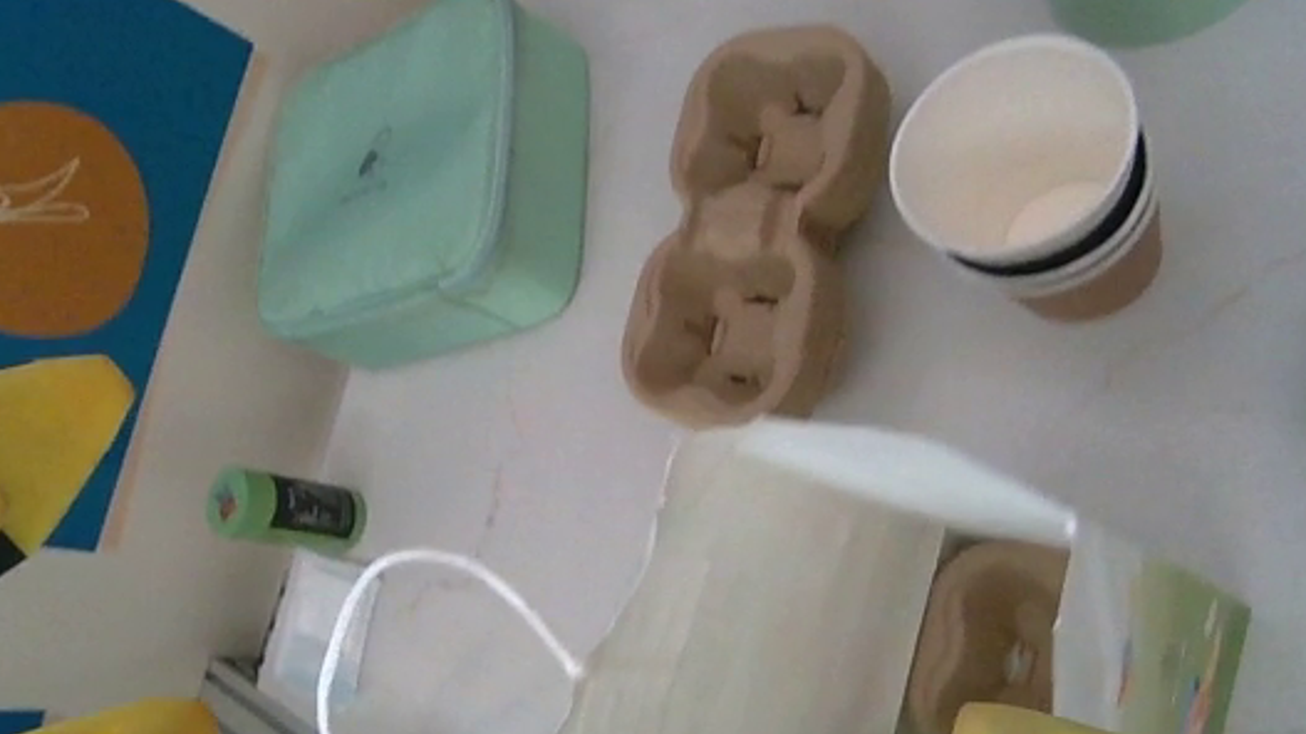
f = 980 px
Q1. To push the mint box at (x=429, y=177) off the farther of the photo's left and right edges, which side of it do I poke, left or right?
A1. left

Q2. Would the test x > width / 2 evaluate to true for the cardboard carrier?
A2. yes

